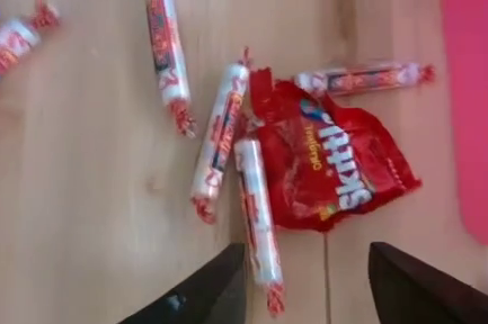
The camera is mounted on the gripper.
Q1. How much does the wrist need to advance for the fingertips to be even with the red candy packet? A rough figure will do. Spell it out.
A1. Fifty-seven millimetres

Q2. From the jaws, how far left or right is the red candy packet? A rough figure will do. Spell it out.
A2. Thirteen millimetres right

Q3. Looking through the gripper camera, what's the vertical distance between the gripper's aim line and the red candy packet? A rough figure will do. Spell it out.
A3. Eleven millimetres up

